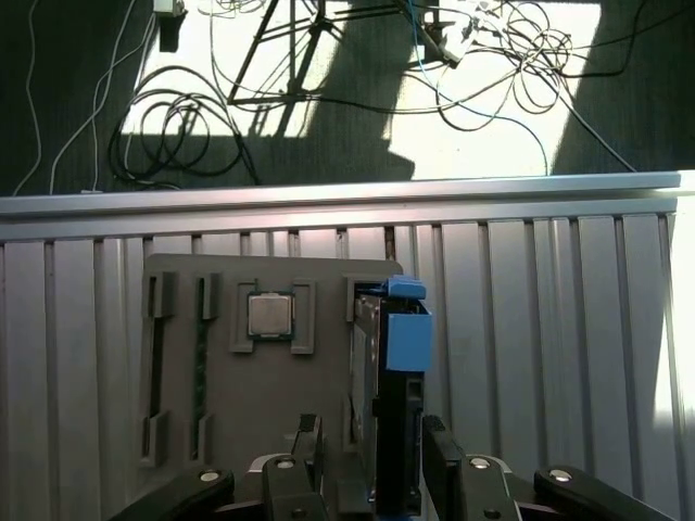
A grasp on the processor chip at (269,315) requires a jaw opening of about 34 millimetres.
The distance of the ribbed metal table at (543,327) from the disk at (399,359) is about 218 millimetres.
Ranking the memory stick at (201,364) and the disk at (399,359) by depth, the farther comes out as the memory stick.
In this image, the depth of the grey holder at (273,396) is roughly 341 millimetres.
